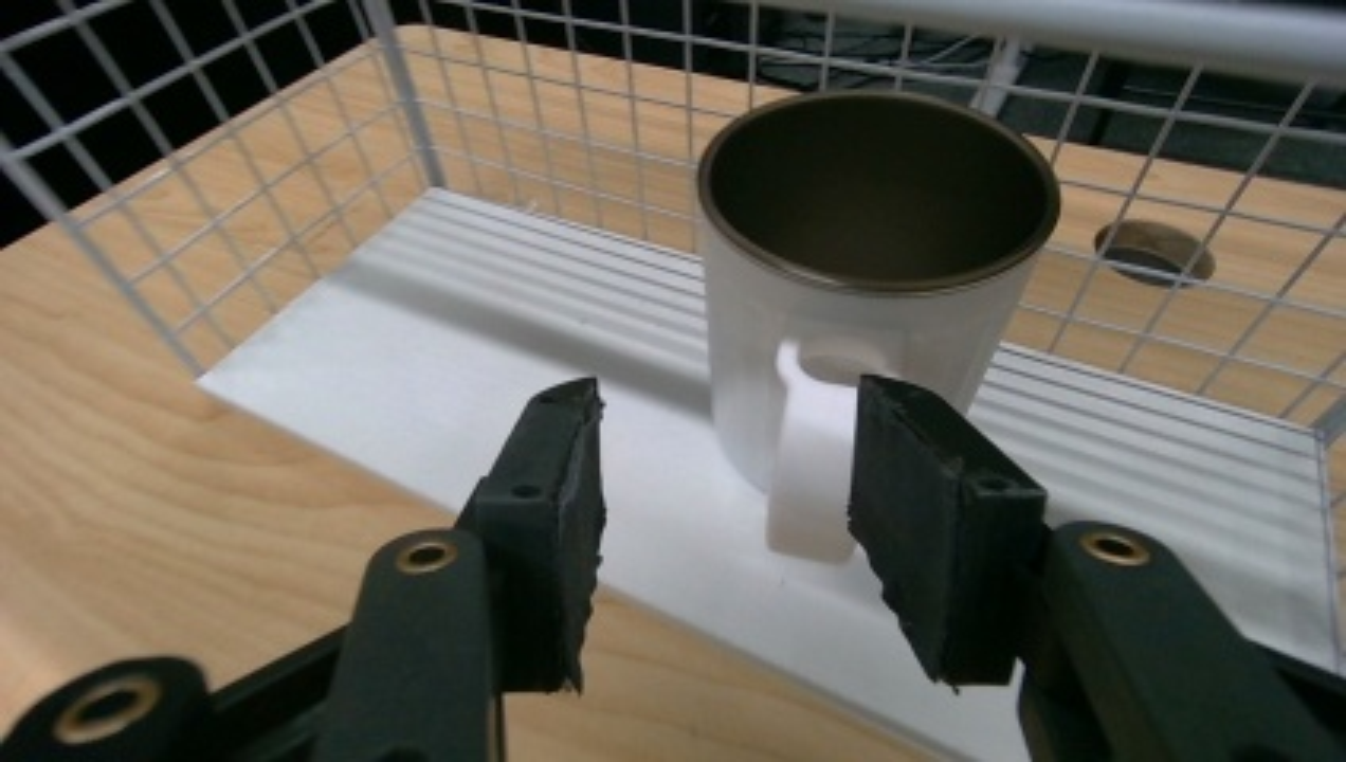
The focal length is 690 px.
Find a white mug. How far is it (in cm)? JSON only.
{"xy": [880, 201], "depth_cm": 21.3}
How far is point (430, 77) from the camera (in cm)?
49.1
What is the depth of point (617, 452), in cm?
24.3
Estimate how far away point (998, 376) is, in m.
0.255
